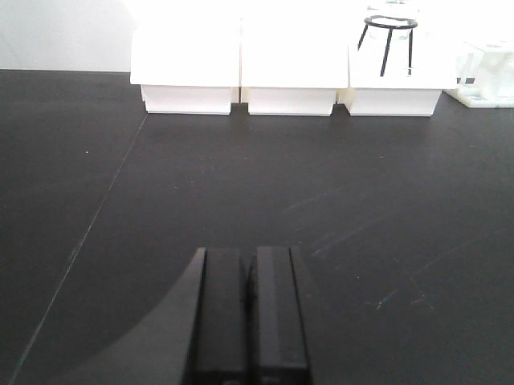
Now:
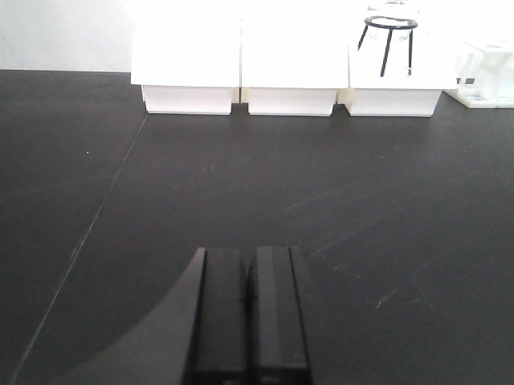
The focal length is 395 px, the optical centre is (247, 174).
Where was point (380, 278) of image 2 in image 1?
[380, 279]
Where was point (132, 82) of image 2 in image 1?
[132, 81]
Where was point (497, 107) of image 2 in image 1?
[497, 106]
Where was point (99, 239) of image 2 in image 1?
[99, 239]
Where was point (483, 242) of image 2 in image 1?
[484, 242]
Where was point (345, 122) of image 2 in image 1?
[345, 122]
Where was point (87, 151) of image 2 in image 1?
[87, 151]
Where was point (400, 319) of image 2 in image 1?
[400, 320]
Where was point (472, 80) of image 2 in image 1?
[472, 80]
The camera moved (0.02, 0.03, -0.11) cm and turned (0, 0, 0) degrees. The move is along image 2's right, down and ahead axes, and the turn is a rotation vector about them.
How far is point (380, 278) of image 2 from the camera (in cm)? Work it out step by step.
Match in image 1: (380, 279)
Lens distortion: small
Corrected for the turn = (380, 279) rotated by (0, 0, 0) degrees = (380, 279)
Disparity in y = 279 − 278 = 1 px, too small to triangulate
Depth by eye ≈ 32.8 cm
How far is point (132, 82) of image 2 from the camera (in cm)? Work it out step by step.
Match in image 1: (132, 81)
Lens distortion: small
Corrected for the turn = (132, 81) rotated by (0, 0, 0) degrees = (132, 81)
Disparity in y = 81 − 82 = -1 px, too small to triangulate
Depth by eye ≈ 57.1 cm
